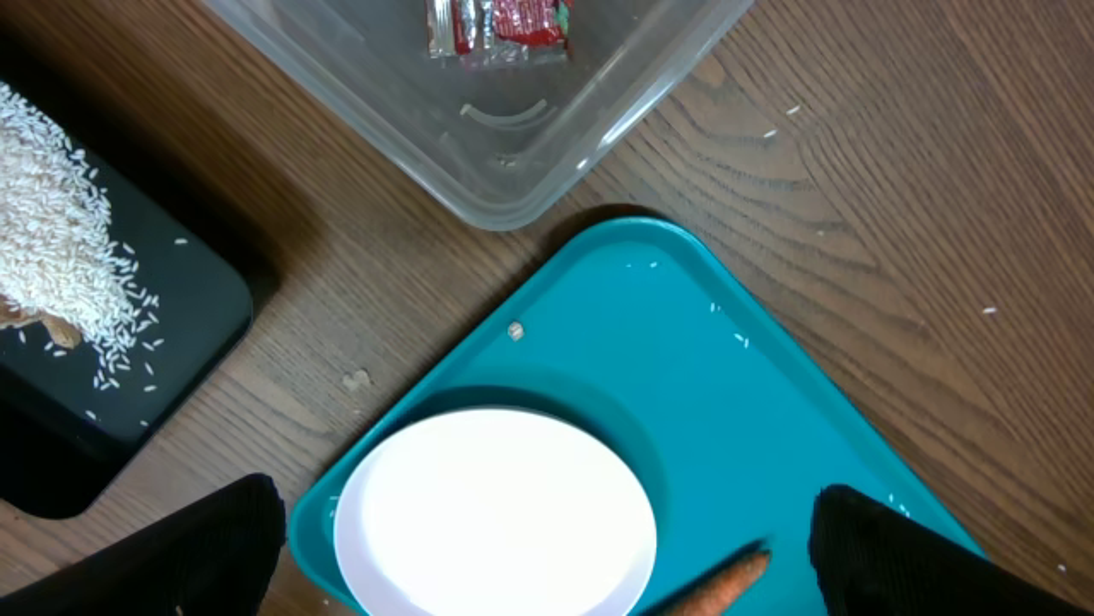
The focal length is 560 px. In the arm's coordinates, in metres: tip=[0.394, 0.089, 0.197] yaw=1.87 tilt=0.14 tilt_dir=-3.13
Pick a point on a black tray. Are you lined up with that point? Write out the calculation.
Black tray: pixel (65, 450)
Going straight down, the gripper lands at: (530, 251)
Error right in the picture ≈ -0.262 m
Error up in the picture ≈ -0.114 m
Picture right, in the arm's axes = (cos(yaw), sin(yaw)) = (cos(1.87), sin(1.87)) = (-0.295, 0.956)
Picture up, in the arm's axes = (-sin(yaw), cos(yaw)) = (-0.956, -0.295)
Move = error right × picture right + error up × picture up = -0.262 × (-0.295, 0.956) + (-0.114) × (-0.956, -0.295) = (0.186, -0.217) m
Goal = tip + move = (0.394, 0.089) + (0.186, -0.217) = (0.580, -0.128) m
Distance to move = √(0.186² + (-0.217)²) = 0.286 m
Lined up (within 0.02 m)? 0.286 ≥ 0.02, so no
